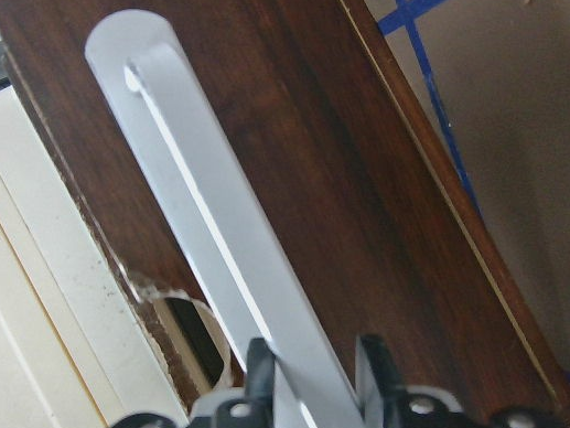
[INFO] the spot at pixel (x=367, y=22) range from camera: 32 cm
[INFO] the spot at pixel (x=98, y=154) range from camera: 17 cm
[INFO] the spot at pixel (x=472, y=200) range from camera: 31 cm
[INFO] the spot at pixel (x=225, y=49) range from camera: 21 cm
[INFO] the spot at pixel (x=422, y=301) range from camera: 30 cm
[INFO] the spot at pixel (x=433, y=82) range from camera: 29 cm
